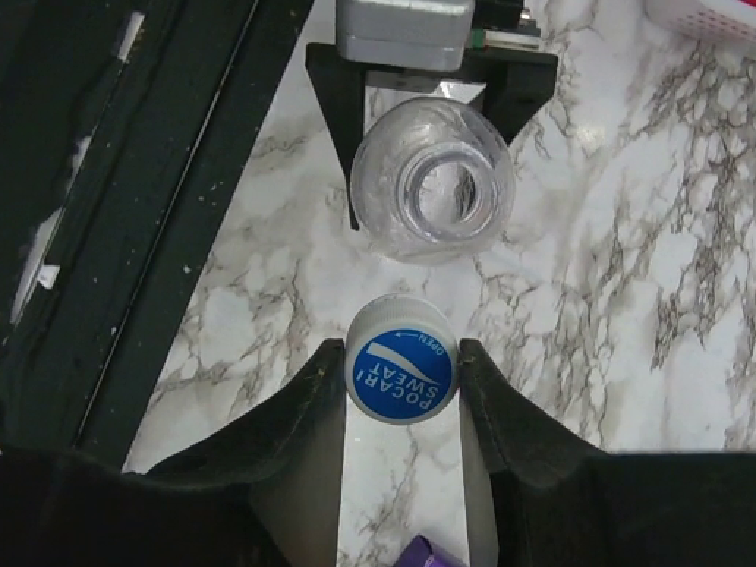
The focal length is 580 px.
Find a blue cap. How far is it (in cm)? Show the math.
Pixel: (400, 378)
Endpoints: (401, 296), (401, 424)
Apparent size = 424 − 296 = 128 px
Physical size ≈ 3.1 cm
Distance from the camera = focal length × physical size / apparent size = 580 × 3.1 / 128 = 14.0 cm
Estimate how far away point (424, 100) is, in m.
0.200
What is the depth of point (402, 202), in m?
0.178
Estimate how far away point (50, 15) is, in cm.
38.0
